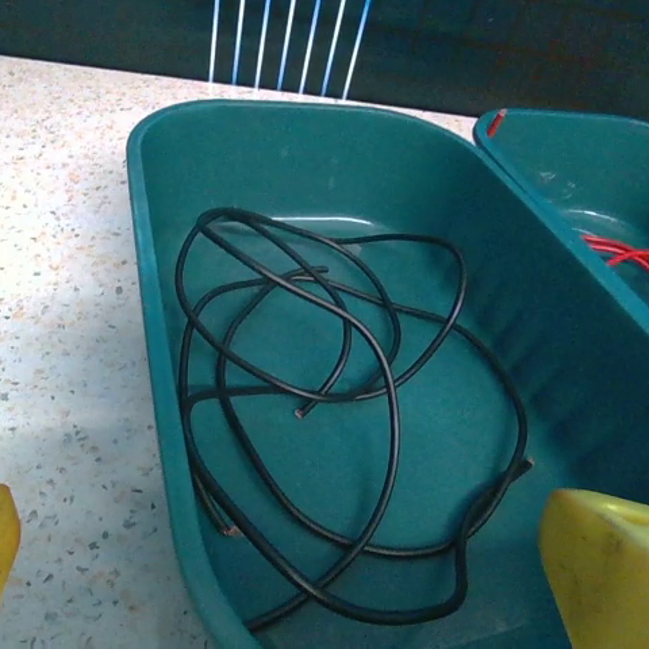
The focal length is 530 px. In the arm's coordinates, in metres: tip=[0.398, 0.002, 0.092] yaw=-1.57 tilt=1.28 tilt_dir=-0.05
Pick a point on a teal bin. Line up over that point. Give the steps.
Teal bin: at (333, 169)
Where the gripper would land: (228, 643)
Error right in the picture: about 0.034 m
Error up in the picture: about 0.212 m
Picture right, in the arm's axes = (cos(yaw), sin(yaw)) = (cos(-1.57), sin(-1.57)) = (0.001, -1.000)
Picture up, in the arm's axes = (-sin(yaw), cos(yaw)) = (1.000, 0.001)
Move = error right * picture right + error up * picture up = 0.034 * (0.001, -1.000) + 0.212 * (1.000, 0.001) = (0.212, -0.034) m
Goal = tip + move = (0.398, 0.002) + (0.212, -0.034) = (0.610, -0.032) m
Distance to move = sqrt(0.212^2 + (-0.034)^2) = 0.215 m
Lined up already (within 0.02 m)? 0.215 >= 0.02, so no
